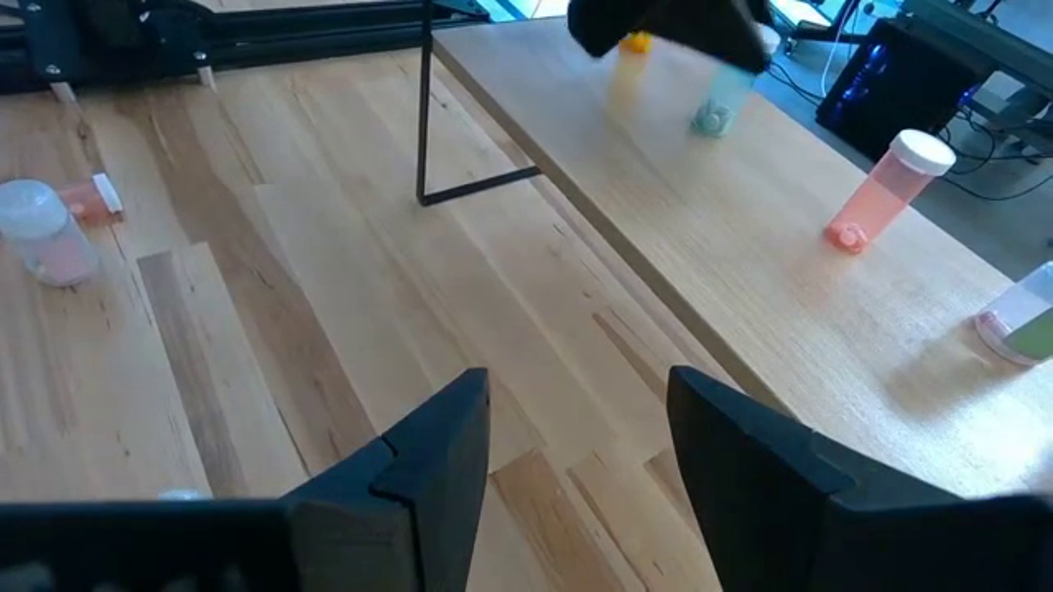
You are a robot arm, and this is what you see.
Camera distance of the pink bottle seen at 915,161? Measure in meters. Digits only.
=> 0.240
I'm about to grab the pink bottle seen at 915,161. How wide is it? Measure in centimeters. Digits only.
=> 2.3
